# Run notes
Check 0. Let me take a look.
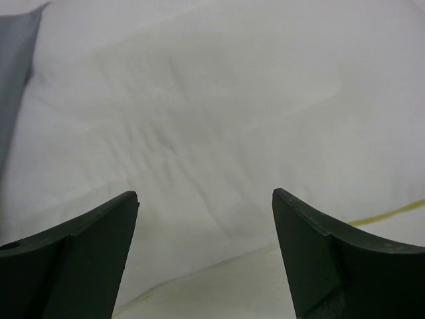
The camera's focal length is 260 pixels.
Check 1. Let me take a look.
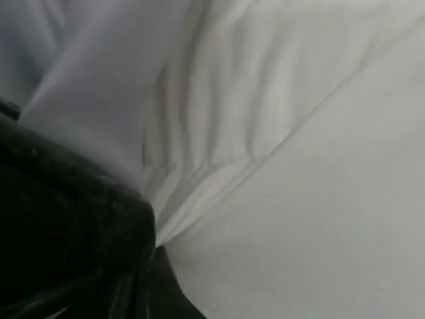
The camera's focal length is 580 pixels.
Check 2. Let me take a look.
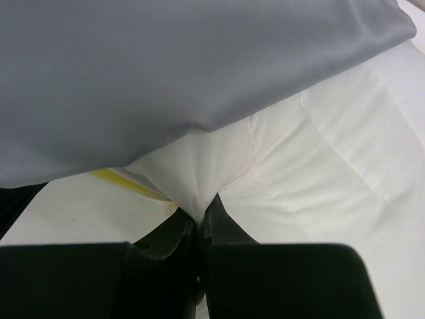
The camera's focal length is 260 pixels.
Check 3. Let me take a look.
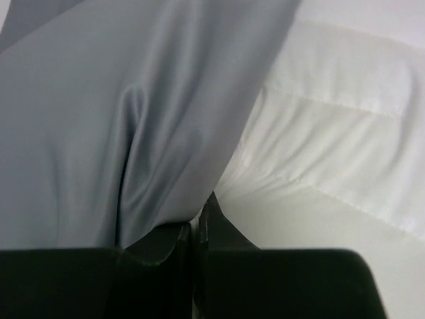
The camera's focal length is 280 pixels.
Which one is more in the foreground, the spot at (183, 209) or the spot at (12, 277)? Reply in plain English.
The nearer one is the spot at (12, 277).
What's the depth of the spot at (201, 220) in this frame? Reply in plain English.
It's about 0.101 metres away.
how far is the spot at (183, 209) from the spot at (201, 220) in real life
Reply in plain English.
0.015 metres
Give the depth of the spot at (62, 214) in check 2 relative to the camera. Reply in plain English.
Depth: 0.292 metres.
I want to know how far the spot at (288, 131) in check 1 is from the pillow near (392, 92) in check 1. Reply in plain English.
It's about 0.055 metres.
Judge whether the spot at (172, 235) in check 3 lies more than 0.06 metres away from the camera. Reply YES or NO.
YES
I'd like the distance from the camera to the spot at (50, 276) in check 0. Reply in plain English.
Approximately 0.071 metres.
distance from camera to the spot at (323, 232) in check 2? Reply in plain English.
Close to 0.265 metres.
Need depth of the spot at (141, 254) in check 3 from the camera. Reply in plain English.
I'd say 0.070 metres.
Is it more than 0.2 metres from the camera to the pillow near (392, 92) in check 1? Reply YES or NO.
YES
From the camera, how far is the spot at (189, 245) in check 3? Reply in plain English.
The camera is 0.080 metres from the spot at (189, 245) in check 3.
